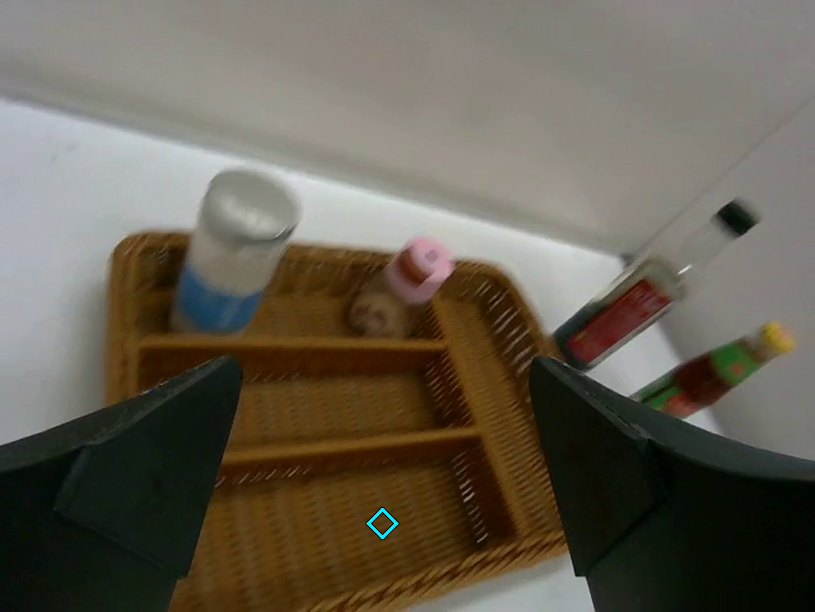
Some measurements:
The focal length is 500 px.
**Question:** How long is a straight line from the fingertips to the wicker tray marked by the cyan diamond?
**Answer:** 26.2 centimeters

